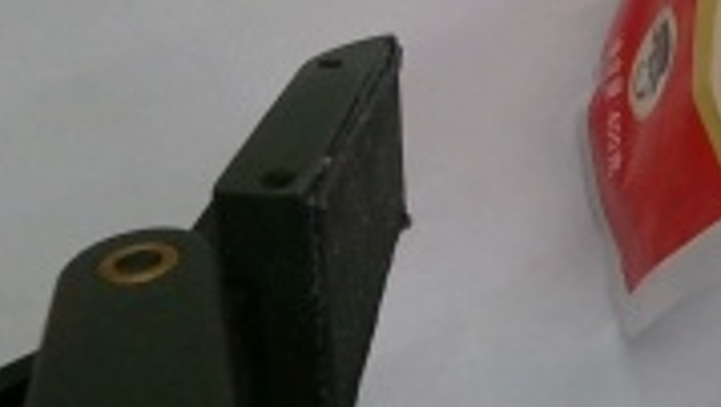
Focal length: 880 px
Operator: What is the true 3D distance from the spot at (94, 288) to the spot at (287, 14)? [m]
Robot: 0.13 meters.
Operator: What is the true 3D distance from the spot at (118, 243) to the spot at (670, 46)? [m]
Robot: 0.11 meters.
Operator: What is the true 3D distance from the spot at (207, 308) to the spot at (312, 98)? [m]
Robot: 0.03 meters.
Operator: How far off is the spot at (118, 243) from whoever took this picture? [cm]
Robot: 8 centimeters.
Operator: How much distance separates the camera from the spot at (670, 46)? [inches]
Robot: 6 inches.
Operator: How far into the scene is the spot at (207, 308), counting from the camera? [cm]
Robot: 7 centimeters.
